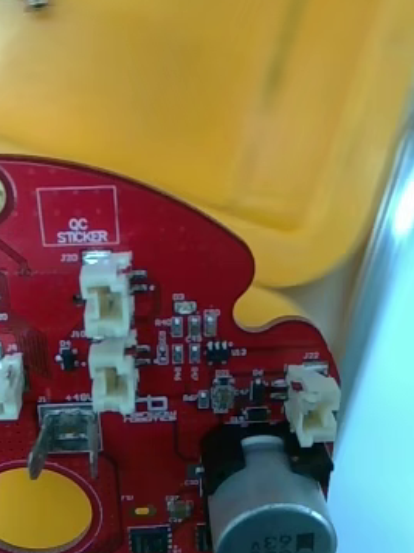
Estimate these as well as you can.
Query: How far is the point at (x=193, y=27) from where the picture was taken, in millimetres? Tell me briefly.
Result: I'd estimate 222 mm.
Query: the depth at the point at (x=143, y=120), in millimetres? Tell me briefly.
Result: About 222 mm.
Query: Checking: how far is the point at (x=213, y=53) from the point at (x=220, y=156), in millimetres? Tell me briefly.
Result: I'd say 36 mm.
Query: Guess how far the point at (x=37, y=123) is from the lens. Give it in millimetres. Tell me briefly.
Result: The point at (x=37, y=123) sits about 213 mm away.
